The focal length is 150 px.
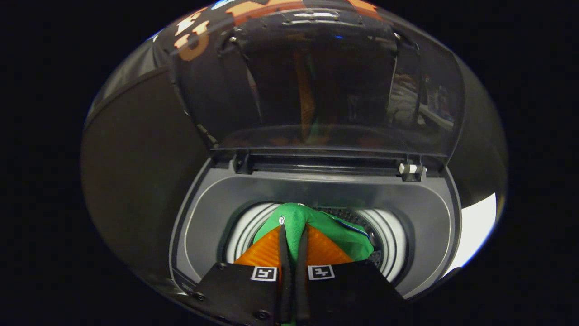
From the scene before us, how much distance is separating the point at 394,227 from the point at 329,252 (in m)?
0.155

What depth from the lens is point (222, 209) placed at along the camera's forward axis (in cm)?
19.8

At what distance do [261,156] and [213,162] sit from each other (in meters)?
0.087

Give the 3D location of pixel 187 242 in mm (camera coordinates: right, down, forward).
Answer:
(-131, 102, 124)

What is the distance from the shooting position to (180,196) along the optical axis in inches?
7.62

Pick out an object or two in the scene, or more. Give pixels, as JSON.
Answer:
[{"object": "green garment", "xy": [344, 236]}, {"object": "top-loading washing machine", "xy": [420, 213]}, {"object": "dark tinted lid", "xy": [317, 91]}, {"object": "white hinge stop", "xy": [409, 167]}]

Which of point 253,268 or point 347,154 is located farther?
point 347,154

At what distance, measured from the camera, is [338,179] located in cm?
16.7

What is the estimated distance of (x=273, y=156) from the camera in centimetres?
19.7

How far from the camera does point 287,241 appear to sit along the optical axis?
0.364 feet

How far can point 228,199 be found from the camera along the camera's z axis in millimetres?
205

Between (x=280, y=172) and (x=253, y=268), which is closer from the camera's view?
(x=253, y=268)

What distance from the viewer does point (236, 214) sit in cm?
22.3

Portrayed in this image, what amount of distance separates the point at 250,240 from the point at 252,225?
2.9 cm

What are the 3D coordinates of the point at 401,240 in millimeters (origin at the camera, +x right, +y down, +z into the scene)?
(161, 123, 153)

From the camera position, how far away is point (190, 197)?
167 millimetres

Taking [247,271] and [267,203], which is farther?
[267,203]

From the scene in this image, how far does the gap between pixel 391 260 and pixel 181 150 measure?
389 millimetres
